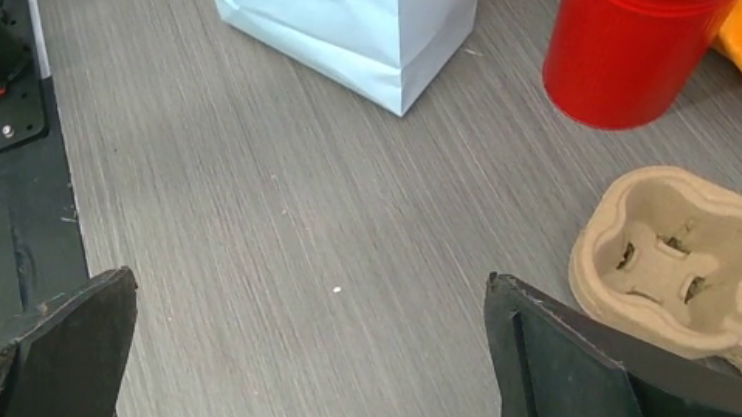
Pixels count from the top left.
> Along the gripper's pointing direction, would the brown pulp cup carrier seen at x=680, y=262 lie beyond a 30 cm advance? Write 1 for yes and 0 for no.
0
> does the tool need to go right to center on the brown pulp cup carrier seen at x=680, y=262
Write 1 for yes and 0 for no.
1
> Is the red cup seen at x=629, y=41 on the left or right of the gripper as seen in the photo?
right
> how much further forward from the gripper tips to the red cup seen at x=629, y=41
roughly 0.255 m
